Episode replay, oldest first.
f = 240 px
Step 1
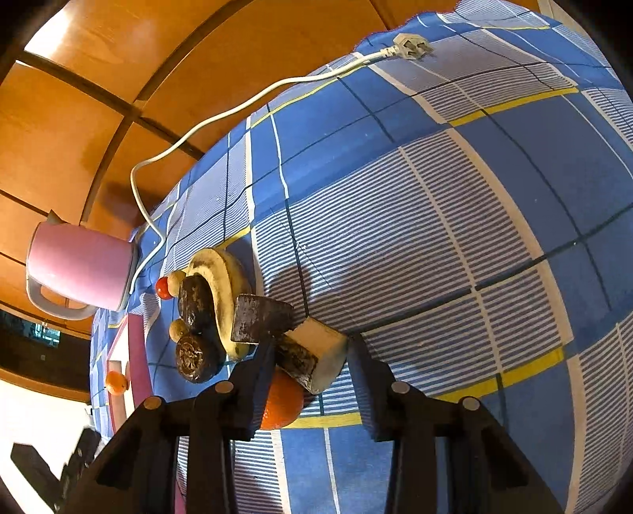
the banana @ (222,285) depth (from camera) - 16.4cm
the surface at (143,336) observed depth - 25.0cm
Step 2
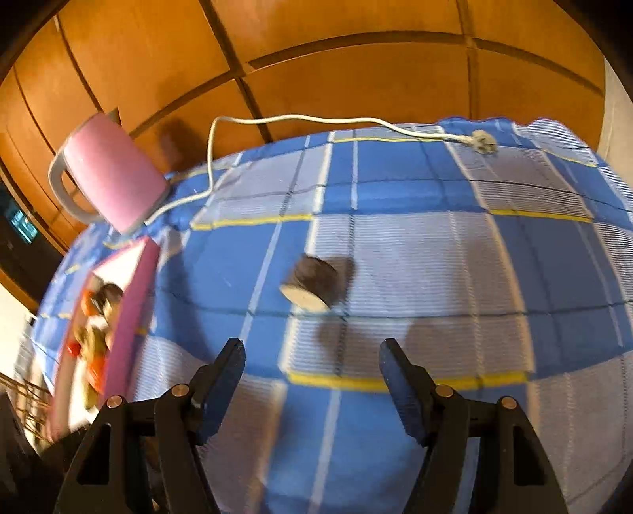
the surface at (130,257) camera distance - 28.2cm
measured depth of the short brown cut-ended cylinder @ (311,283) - 15.8cm
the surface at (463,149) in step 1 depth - 11.6cm
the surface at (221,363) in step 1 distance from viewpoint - 17.1cm
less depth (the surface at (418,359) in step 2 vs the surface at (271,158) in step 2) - The surface at (418,359) in step 2
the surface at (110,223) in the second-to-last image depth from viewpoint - 42.3cm
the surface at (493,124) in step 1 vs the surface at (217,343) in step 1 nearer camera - The surface at (493,124) in step 1
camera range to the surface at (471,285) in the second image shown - 15.3cm
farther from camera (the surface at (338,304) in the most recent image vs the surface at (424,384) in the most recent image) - The surface at (338,304) in the most recent image
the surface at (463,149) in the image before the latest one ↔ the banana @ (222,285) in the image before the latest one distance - 18.7cm
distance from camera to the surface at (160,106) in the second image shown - 33.6cm
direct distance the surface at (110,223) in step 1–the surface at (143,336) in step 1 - 37.3cm
